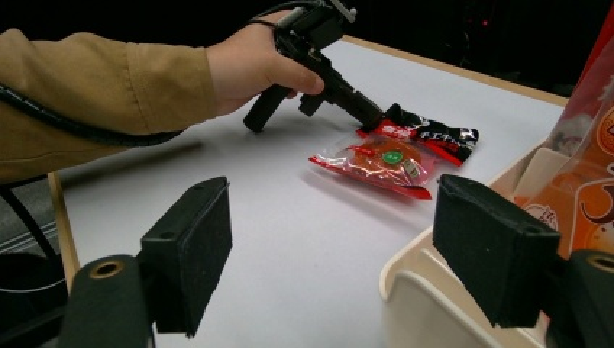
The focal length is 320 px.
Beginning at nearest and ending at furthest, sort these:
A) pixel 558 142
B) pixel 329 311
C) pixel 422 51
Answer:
pixel 329 311
pixel 558 142
pixel 422 51

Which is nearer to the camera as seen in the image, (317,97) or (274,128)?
(317,97)

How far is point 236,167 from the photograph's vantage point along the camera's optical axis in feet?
1.063

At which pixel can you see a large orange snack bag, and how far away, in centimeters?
[579, 167], 16.9 centimeters

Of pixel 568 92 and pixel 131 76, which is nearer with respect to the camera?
pixel 131 76

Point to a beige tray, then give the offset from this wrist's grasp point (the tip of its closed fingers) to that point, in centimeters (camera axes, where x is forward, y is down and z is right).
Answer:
(419, 289), offset (0.4, 3.6, 3.3)

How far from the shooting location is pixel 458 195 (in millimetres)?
85

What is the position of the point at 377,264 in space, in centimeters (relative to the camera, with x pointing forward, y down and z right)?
(22.5, 6.5, 5.1)

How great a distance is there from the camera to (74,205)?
0.296 meters

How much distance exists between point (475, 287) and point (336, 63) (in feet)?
1.632

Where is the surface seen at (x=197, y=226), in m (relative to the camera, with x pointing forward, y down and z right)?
(0.072, 0.012, -0.025)

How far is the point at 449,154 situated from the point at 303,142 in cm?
15.1

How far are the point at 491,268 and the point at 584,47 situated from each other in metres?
2.198

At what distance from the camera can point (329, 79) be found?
31.3 cm

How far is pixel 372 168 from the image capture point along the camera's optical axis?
0.281 m

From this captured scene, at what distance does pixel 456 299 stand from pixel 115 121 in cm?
28.7

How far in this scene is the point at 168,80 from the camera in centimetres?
27.2

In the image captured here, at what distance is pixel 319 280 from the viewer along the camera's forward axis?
0.719ft

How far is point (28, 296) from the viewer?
0.992ft
